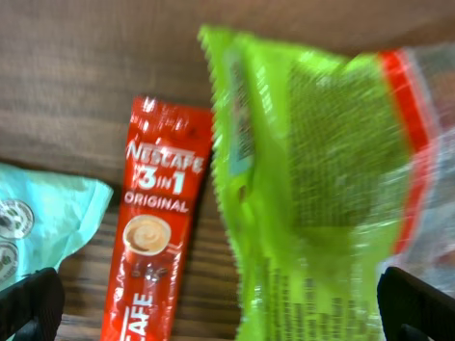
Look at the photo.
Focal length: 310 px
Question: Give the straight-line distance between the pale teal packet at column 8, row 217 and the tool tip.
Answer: 77 mm

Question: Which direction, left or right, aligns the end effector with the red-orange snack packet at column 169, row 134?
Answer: left

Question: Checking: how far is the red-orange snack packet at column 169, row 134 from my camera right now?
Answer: 123 mm

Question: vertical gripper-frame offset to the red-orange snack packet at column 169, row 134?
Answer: up: 32 mm

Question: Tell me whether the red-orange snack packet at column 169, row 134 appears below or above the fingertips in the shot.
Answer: above

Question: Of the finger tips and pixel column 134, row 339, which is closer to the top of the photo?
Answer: the finger tips

